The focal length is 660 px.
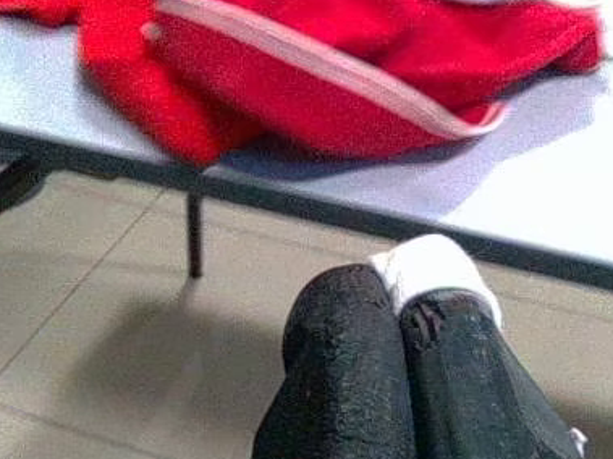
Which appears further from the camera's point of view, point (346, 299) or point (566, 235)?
point (566, 235)

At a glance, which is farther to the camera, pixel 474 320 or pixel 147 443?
pixel 147 443

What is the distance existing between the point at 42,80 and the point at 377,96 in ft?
0.664

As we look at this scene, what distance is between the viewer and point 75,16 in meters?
0.446

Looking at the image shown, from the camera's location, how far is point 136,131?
344 mm

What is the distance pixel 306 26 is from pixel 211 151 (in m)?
0.076

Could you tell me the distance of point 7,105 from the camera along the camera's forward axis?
354 millimetres

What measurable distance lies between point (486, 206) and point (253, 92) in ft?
0.411

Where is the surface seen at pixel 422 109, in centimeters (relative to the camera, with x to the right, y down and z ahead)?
(5.2, -5.3, 29.3)

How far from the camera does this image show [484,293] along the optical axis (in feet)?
0.278

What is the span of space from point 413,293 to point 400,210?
0.234m

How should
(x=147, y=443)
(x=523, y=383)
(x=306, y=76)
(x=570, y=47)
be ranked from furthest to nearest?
(x=147, y=443) → (x=570, y=47) → (x=306, y=76) → (x=523, y=383)

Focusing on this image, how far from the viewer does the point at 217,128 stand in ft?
1.043

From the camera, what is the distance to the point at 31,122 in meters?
0.343

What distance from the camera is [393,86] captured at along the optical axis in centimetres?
28.4

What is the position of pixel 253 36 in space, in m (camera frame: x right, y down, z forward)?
(-0.022, -0.079, 0.275)

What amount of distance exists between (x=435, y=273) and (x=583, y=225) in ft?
0.844

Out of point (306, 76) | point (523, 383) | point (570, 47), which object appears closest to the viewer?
point (523, 383)

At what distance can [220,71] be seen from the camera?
290 mm

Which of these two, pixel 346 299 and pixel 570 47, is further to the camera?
pixel 570 47

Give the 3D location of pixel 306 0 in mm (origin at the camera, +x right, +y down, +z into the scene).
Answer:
(0, -95, 280)

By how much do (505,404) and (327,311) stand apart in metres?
0.025

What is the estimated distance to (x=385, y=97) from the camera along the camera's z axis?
0.932 feet
